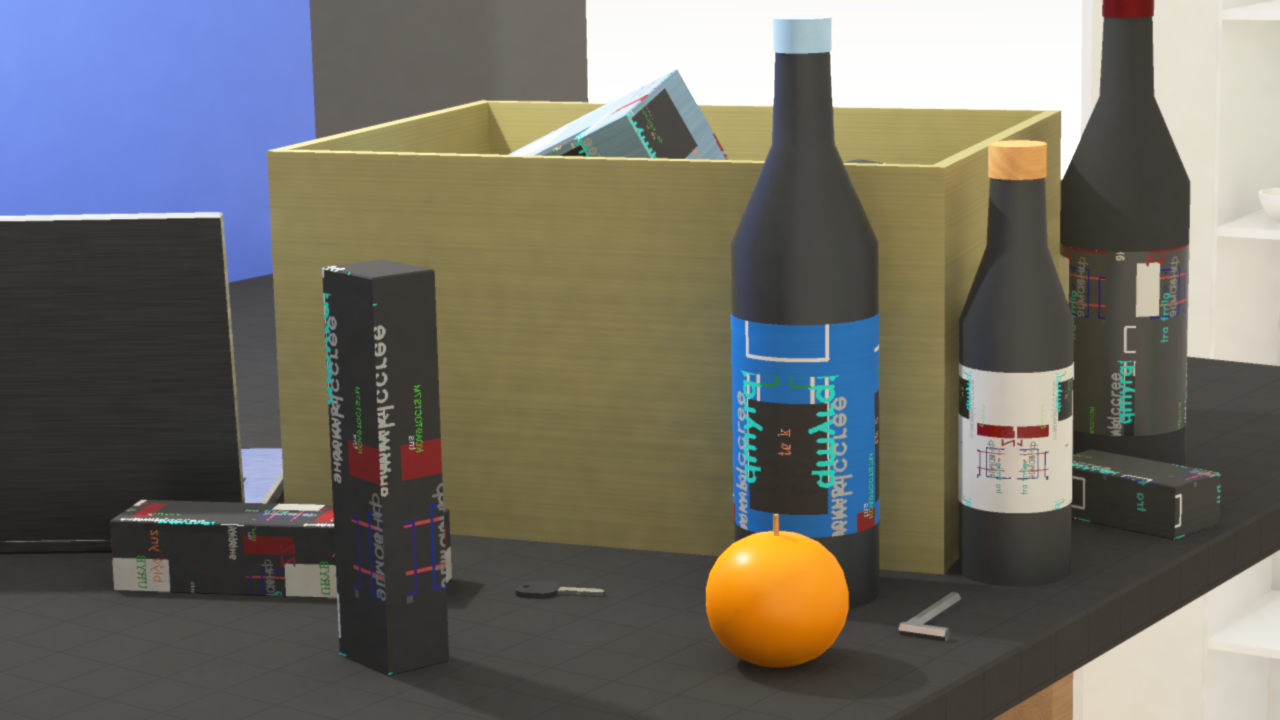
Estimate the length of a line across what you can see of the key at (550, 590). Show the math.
True size ≈ 4.6 cm
Edges: (516, 590), (603, 590)
Size in pixels = 603 − 516 = 87 px
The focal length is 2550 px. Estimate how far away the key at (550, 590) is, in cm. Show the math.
Distance = focal length × true size / size in pixels = 2550 × 4.6 / 87 = 134.8 cm
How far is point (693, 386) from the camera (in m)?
1.401
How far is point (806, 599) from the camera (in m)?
1.190
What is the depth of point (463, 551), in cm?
143.6
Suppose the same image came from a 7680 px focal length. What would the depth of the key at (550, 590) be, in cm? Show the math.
Distance = focal length × true size / size in pixels = 7680 × 4.6 / 87 = 406.1 cm
